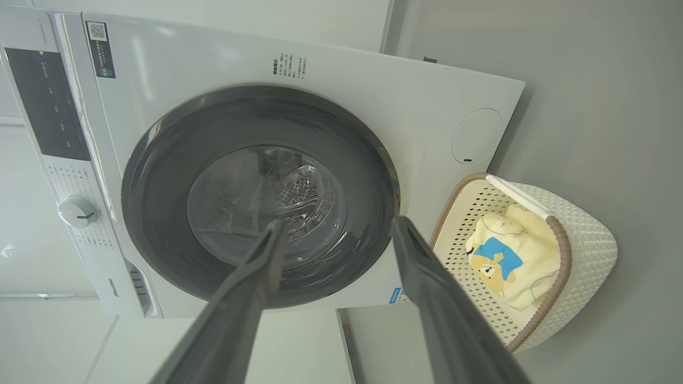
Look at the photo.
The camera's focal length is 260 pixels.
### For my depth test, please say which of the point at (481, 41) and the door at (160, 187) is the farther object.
It would be the point at (481, 41).

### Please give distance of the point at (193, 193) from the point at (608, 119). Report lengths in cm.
67.2 cm

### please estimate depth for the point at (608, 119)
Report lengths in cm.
Looks like 37.5 cm.

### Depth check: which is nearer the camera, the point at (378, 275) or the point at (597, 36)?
The point at (597, 36) is nearer the lens.

